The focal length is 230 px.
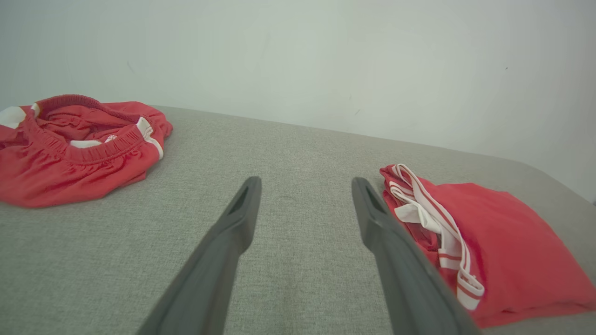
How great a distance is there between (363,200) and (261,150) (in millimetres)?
252

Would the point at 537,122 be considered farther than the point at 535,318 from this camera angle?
Yes

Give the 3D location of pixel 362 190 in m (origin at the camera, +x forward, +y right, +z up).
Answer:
(0.095, 0.026, -0.006)

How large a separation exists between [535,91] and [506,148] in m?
0.186

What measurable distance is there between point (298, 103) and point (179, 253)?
0.501 meters

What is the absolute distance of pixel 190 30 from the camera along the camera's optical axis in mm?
490

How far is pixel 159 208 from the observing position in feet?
0.695

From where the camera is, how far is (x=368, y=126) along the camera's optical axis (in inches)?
25.64

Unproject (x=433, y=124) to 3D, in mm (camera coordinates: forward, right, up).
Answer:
(663, 399, 156)

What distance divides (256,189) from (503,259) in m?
0.237

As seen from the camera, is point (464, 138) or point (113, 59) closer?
point (113, 59)

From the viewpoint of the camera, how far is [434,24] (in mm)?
519

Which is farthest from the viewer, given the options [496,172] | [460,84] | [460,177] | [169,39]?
[460,84]

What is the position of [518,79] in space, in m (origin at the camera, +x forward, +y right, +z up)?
(0.603, 0.617, 0.275)

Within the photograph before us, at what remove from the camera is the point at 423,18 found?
1.675ft

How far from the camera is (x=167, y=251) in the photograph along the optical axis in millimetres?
182

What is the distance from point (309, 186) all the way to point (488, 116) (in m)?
0.705

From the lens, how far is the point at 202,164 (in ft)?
0.900

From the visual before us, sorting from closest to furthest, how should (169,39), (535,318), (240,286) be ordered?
1. (240,286)
2. (535,318)
3. (169,39)

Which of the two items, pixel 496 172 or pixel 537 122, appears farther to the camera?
pixel 537 122

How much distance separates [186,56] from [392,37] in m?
0.489

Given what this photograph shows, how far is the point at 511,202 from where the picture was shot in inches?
10.82

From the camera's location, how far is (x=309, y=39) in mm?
519
